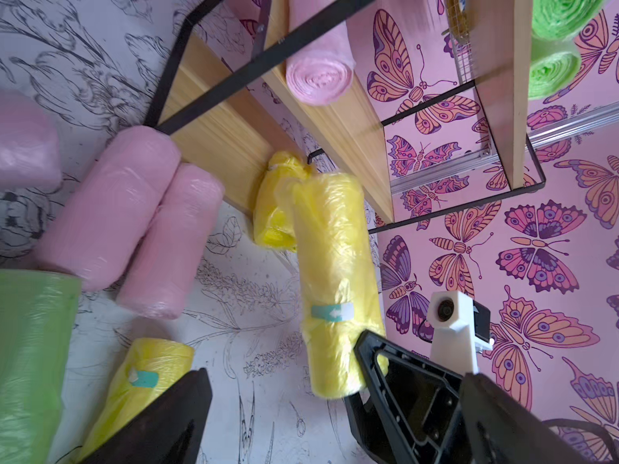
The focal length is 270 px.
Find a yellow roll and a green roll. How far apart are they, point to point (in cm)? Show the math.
Yellow roll: at (340, 302), depth ≈ 16.7 cm
Green roll: at (20, 303), depth ≈ 15.3 cm
Gap across the image ≈ 18.2 cm
Depth gap = 16.7 − 15.3 = 1.4 cm
Total distance = √(gap across the image² + depth gap²) = √(18.2² + 1.4²) = 18.3 cm
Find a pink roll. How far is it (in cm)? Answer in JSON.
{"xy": [87, 243], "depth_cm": 19.3}
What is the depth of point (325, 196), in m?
0.177
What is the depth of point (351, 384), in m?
0.164
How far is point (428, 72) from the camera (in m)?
0.624
